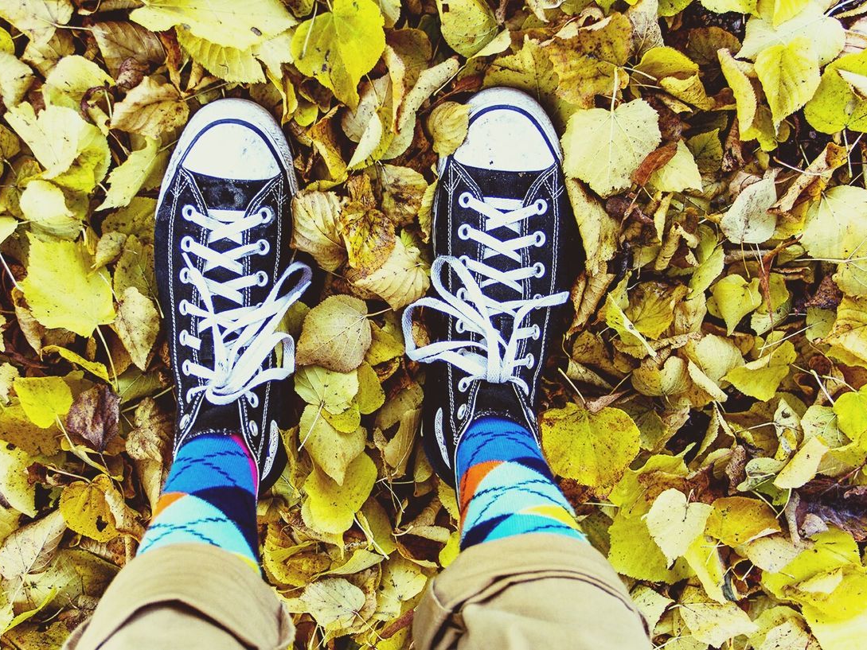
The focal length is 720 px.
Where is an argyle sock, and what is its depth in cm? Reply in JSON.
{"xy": [209, 498], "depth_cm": 45.2}
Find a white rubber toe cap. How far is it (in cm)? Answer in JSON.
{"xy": [234, 142], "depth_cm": 51.6}
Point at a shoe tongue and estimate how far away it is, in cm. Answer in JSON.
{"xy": [515, 198], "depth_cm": 54.0}
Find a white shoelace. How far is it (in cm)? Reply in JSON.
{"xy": [240, 322], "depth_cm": 53.3}
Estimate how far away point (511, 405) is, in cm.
52.0
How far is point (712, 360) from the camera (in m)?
0.528
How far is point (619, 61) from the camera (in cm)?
48.0
